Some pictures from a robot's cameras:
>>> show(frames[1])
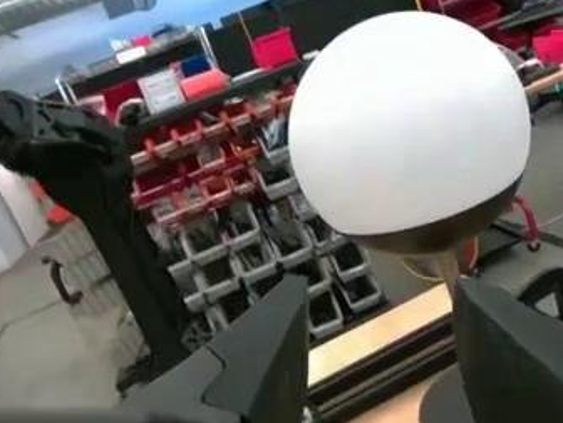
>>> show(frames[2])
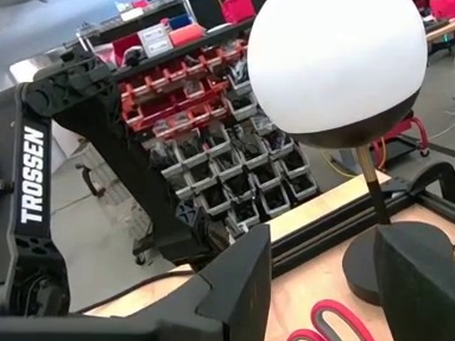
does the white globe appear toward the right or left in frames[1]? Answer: right
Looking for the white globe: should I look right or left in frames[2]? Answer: right
